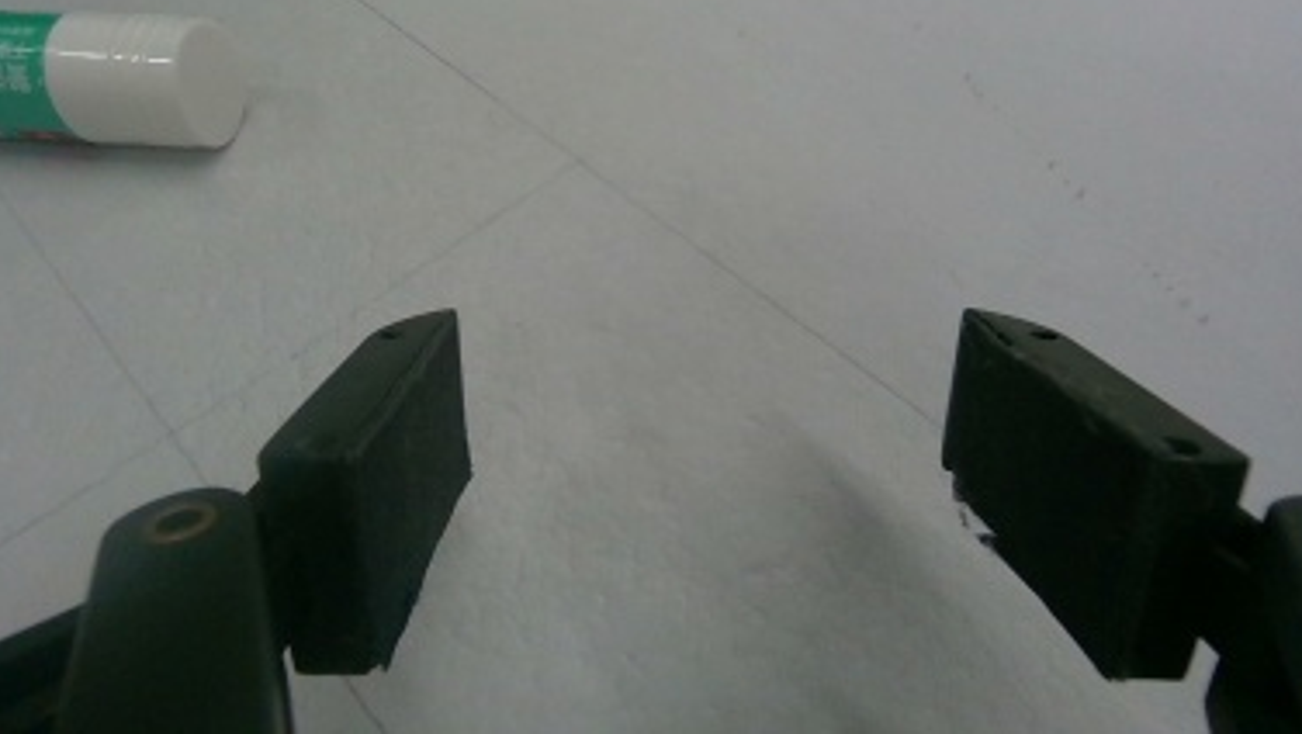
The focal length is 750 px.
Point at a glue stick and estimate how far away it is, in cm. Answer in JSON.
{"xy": [77, 77], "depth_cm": 14.2}
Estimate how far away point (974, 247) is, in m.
0.150
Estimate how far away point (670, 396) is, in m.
0.129
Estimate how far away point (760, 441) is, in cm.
12.4
